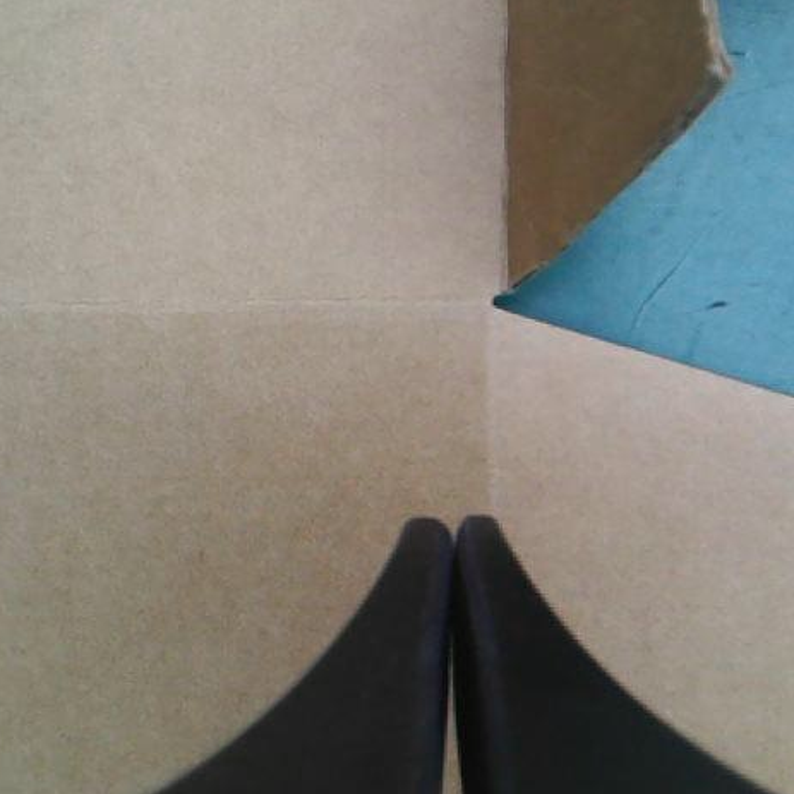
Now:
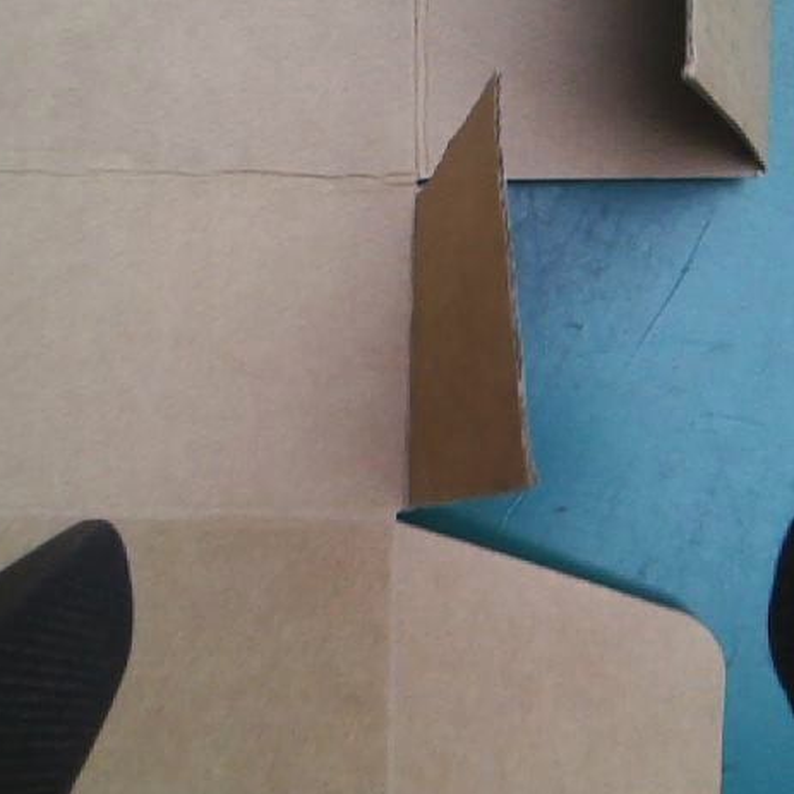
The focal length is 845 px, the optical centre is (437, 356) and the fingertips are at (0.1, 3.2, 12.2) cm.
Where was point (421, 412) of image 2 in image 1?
[524, 144]
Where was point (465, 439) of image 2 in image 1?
[598, 118]
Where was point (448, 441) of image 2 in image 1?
[568, 149]
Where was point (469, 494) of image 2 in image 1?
[599, 204]
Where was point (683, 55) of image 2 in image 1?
out of view
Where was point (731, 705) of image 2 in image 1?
out of view
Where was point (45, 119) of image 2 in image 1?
out of view
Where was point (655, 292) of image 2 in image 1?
out of view
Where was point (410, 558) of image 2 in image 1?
[513, 355]
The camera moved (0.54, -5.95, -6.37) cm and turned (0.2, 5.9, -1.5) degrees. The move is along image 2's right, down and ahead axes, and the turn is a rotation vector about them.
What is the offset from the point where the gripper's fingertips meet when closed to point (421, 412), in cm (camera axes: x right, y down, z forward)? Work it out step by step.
Same point in image 1: (524, 144)
Lens distortion: small
Corrected for the turn = (524, 144) rotated by (-0.2, -5.9, 1.5) degrees = (442, 150)
Shift in y = 150 − 412 = -262 px
Pixels from centre = 150 − 356 = -206 px
Depth = (focal length × move down − pixels from centre × move ahead) ÷ shift = (845 × (-5.95) − (-206) × (-6.37)) ÷ (-262) = (-5027.75 − 1312.22) ÷ (-262) = -6339.97 ÷ (-262) = 24.2 cm
Right of the camera = (x − centre x) × depth ÷ focal length = (421 − 437) × 24.2 ÷ 845 = -0.5 cm
Down from the camera = (y − centre y) × depth ÷ focal length = (412 − 356) × 24.2 ÷ 845 = 1.6 cm
From the fingertips = (right, down, depth) − fingertips = (-0.5, 1.6, 24.2) − (0.1, 3.2, 12.2) = (-0.6, -1.6, 12.0) cm
If I closed now, would that point be between the fingertips? no
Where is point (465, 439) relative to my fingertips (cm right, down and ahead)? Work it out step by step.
Same point in image 1: (598, 118)
Lens distortion: small
Corrected for the turn = (598, 118) rotated by (-0.2, -5.9, 1.5) degrees = (515, 128)
Shift in y = 128 − 439 = -311 px
Pixels from centre = 128 − 356 = -228 px
Depth = (focal length × move down − pixels from centre × move ahead) ÷ shift = (845 × (-5.95) − (-228) × (-6.37)) ÷ (-311) = (-5027.75 − 1452.36) ÷ (-311) = -6480.11 ÷ (-311) = 20.8 cm
Right of the camera = (x − centre x) × depth ÷ focal length = (465 − 437) × 20.8 ÷ 845 = 0.7 cm
Down from the camera = (y − centre y) × depth ÷ focal length = (439 − 356) × 20.8 ÷ 845 = 2.0 cm
From the fingertips = (right, down, depth) − fingertips = (0.7, 2.0, 20.8) − (0.1, 3.2, 12.2) = (0.6, -1.2, 8.6) cm
If I closed now, would that point be between the fingertips? no
